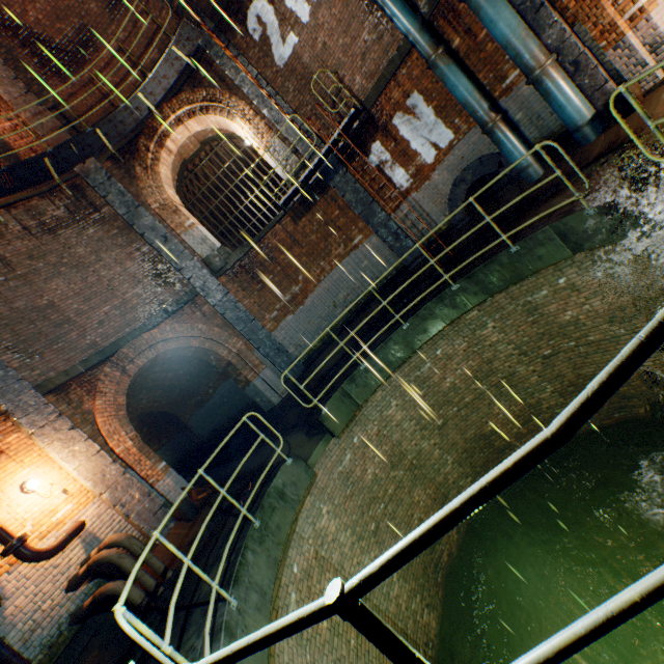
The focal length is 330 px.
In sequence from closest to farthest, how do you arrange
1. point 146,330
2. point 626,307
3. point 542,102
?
point 626,307, point 542,102, point 146,330

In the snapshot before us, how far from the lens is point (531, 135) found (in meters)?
7.91

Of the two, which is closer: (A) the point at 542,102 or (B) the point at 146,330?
(A) the point at 542,102

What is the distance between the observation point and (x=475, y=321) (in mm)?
7922

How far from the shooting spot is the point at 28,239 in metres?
9.14

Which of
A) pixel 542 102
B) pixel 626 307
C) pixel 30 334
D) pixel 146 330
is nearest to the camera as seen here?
pixel 626 307

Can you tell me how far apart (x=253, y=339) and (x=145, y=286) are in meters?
3.61

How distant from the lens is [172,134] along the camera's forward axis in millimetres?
10828

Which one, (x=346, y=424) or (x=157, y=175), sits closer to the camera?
(x=346, y=424)

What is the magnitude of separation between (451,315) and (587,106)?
4869 millimetres

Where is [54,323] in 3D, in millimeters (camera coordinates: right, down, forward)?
(-7177, -228, 8586)

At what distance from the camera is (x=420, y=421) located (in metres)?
8.65

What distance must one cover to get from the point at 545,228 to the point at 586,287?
1579mm

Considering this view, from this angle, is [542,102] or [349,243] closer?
[542,102]

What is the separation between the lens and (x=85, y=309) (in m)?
9.16

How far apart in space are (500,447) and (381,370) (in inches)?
155

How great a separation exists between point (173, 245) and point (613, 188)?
10799 mm

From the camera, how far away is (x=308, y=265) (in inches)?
447

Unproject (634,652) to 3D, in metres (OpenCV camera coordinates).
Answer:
(8.07, 8.54, 8.86)

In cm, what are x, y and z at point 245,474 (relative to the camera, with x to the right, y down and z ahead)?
(-243, 399, 930)

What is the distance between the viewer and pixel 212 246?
11039mm

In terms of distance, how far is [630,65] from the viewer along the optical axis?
19.9ft

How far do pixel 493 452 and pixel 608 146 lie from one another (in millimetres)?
7267
